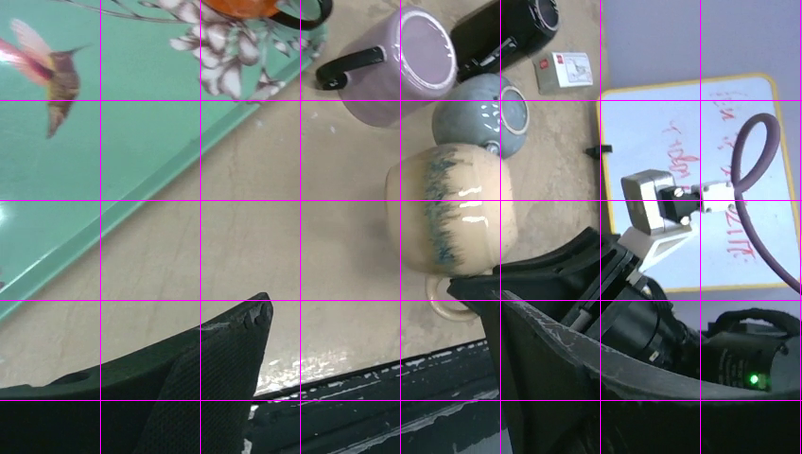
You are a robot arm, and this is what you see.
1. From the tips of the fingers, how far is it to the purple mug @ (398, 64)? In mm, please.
250
